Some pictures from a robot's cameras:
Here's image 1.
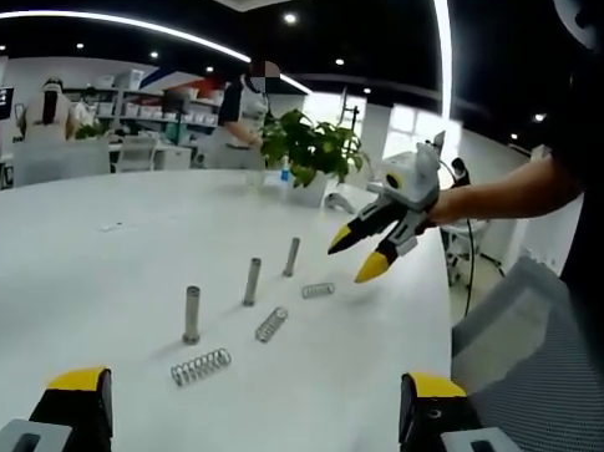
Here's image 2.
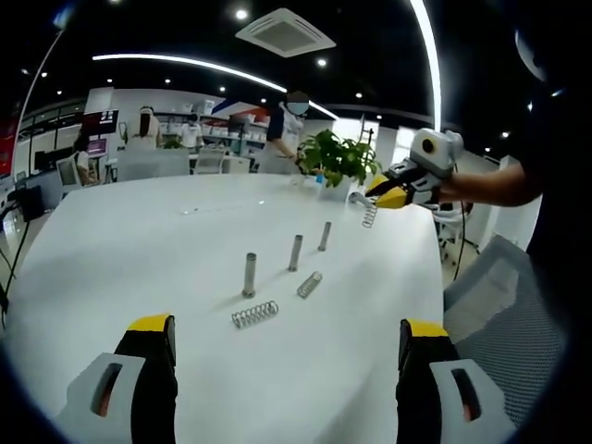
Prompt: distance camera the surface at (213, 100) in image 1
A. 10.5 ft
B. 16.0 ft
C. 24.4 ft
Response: B.

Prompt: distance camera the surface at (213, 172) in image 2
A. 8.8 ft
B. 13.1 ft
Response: A.

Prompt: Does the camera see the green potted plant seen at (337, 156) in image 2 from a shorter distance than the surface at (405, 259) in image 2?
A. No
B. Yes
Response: A.

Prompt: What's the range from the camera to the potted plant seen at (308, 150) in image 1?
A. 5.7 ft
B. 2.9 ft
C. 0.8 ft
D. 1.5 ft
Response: B.

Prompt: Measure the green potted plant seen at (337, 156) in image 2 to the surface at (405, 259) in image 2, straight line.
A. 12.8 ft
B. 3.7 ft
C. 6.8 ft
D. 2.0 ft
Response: D.

